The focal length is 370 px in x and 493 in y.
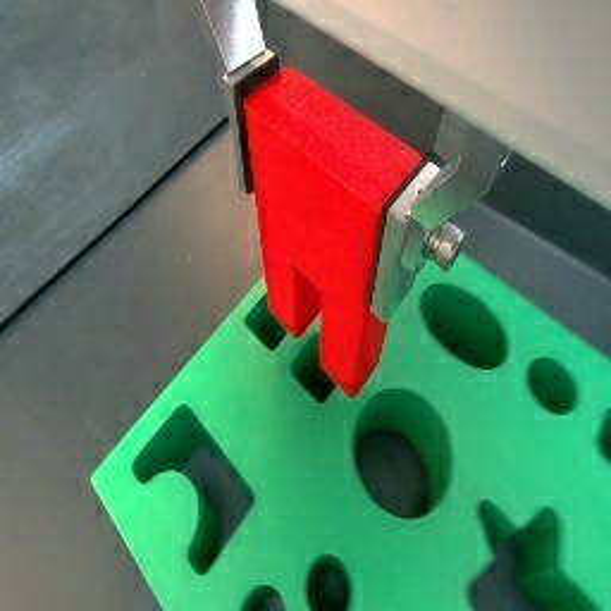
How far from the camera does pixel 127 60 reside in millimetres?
351

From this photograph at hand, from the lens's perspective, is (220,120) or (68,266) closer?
(68,266)

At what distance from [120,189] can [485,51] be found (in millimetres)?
344

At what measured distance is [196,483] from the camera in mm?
239

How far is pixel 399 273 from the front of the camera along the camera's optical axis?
4.58 inches

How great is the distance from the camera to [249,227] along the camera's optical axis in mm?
334

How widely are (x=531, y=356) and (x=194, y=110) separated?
13.46 inches

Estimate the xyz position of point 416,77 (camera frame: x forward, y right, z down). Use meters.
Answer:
(0.076, 0.024, -0.035)

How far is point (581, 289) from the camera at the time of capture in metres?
0.291

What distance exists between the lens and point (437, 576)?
170 mm

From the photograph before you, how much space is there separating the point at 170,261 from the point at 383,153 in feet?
0.813

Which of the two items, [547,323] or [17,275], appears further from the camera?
[17,275]

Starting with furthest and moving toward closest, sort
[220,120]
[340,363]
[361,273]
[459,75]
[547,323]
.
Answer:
[220,120] > [547,323] > [340,363] > [361,273] > [459,75]

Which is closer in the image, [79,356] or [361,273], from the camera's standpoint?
[361,273]

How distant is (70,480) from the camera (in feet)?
0.804

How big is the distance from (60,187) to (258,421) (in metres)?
0.250

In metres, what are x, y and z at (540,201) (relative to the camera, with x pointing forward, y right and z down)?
(0.302, 0.198, -0.064)

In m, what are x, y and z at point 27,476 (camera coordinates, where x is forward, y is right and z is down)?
(0.248, -0.182, 0.086)

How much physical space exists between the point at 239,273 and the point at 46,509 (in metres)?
0.180

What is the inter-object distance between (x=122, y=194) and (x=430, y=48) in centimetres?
33.4

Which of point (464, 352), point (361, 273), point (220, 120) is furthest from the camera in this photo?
point (220, 120)

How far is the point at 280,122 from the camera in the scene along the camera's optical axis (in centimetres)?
12.3

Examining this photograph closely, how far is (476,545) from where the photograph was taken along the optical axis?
17.4cm
